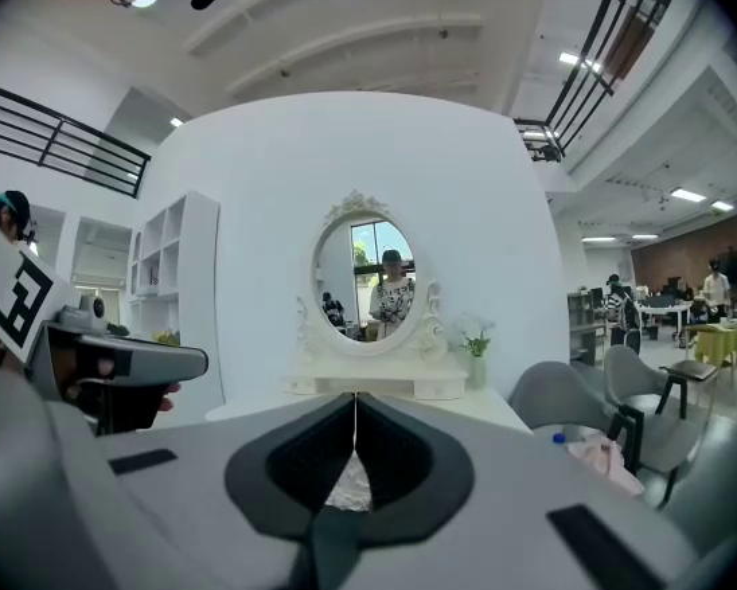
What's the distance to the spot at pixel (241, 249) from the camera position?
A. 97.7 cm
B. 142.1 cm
A
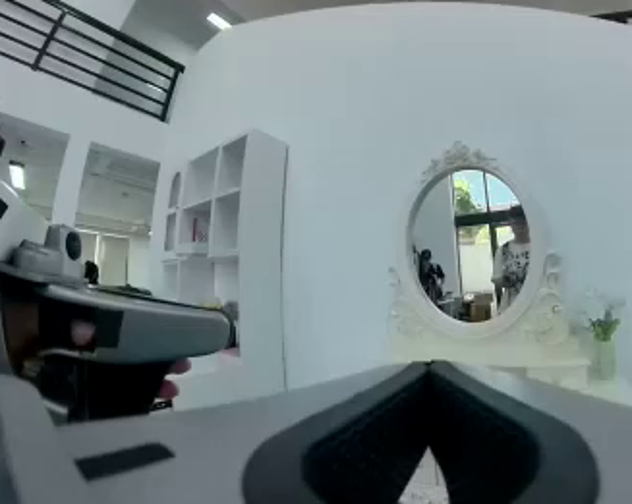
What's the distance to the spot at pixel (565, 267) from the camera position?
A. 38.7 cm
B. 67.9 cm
B
